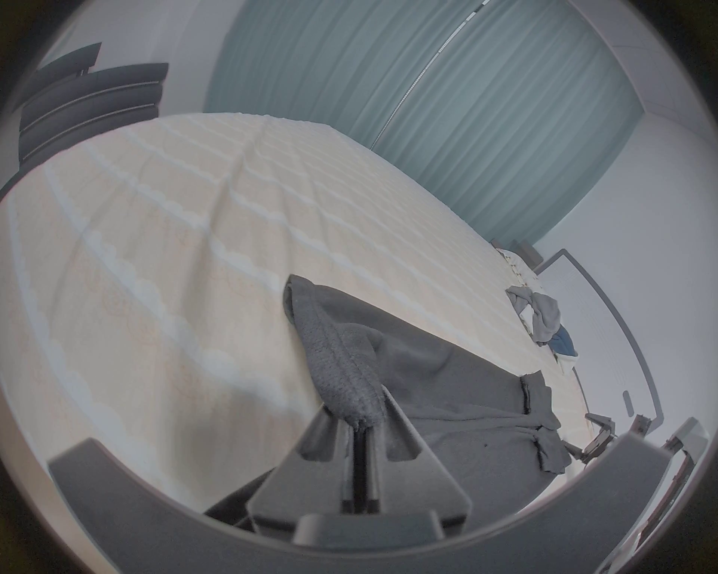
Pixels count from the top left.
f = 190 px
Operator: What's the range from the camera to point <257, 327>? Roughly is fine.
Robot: 0.12m
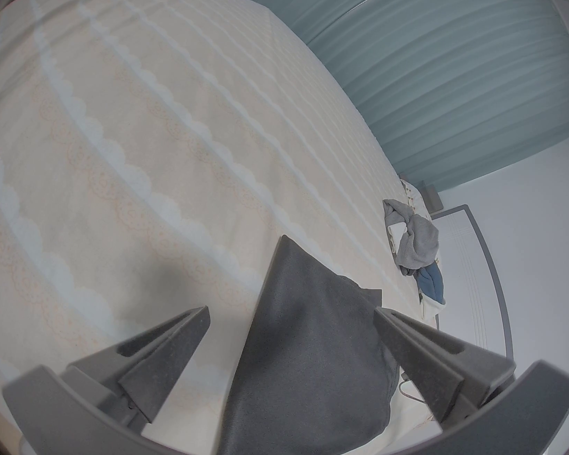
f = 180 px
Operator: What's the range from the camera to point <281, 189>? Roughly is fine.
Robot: 0.20m
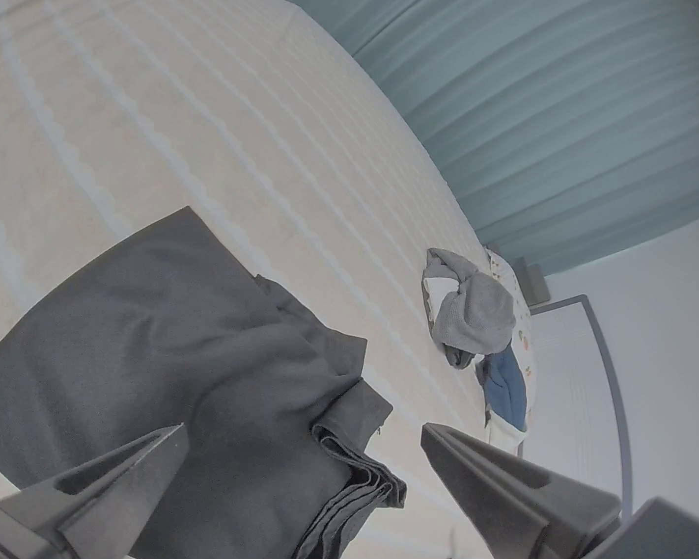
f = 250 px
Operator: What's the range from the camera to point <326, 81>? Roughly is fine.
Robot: 0.54m
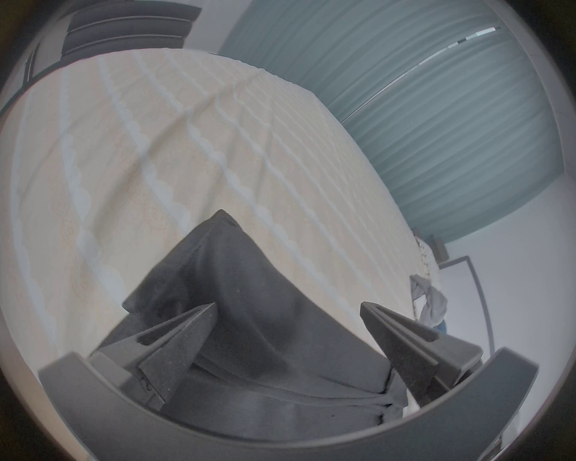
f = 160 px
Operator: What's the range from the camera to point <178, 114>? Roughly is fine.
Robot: 0.15m
